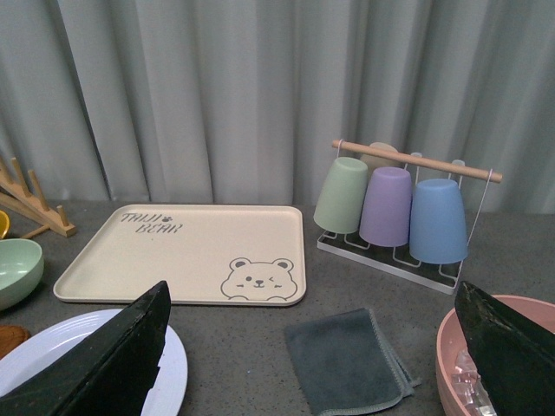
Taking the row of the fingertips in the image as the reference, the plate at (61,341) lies below it.
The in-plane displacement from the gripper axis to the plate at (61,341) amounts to 27.1 centimetres to the left and 27.2 centimetres down.
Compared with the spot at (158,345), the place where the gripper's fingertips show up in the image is higher.
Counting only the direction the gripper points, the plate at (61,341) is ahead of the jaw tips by 20.3 centimetres.
